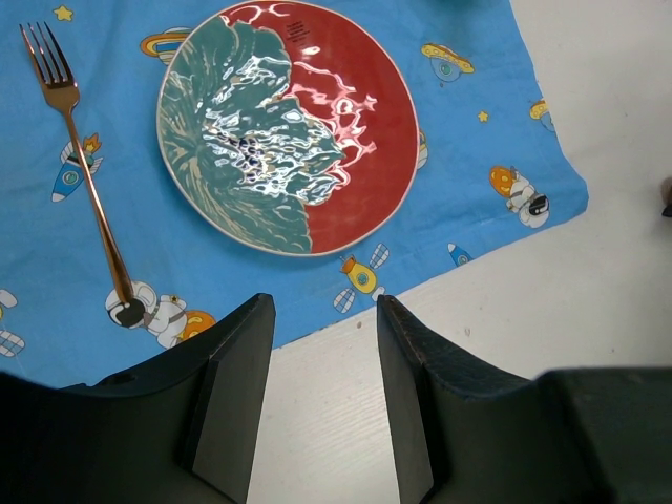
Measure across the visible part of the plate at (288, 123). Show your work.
Physical span ≈ 21.2 cm
Opposite edges: (192, 32), (384, 223)
Span in pixels = √((384 - 192)² + (223 - 32)²) = 271 px
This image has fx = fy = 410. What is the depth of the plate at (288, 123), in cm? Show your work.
Distance from the camera = focal length · physical span / span in pixels = 410 · 21.2 / 271 = 32.1 cm
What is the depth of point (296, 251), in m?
0.326
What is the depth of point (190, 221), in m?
0.324
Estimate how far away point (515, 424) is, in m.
0.041
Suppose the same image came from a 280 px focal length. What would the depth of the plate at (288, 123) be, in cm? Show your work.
Distance from the camera = focal length · physical span / span in pixels = 280 · 21.2 / 271 = 21.9 cm
